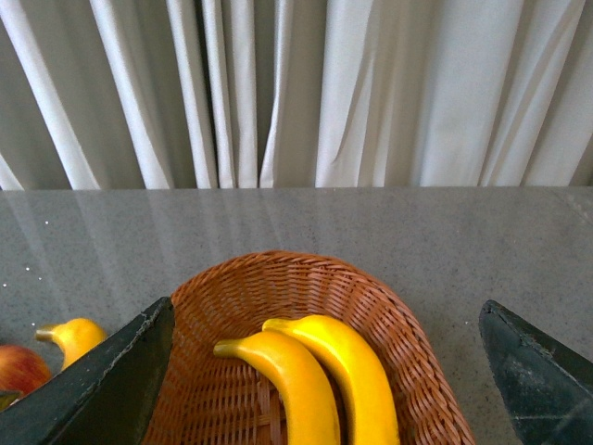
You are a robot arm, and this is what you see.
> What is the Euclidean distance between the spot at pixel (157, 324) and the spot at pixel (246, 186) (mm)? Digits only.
592
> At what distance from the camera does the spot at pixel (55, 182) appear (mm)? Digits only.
690
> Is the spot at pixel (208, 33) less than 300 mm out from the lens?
no
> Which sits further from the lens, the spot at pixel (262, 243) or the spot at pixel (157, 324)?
spot at pixel (262, 243)
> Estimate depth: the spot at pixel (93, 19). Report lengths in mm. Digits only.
547
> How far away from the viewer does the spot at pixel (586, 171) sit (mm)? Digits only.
638
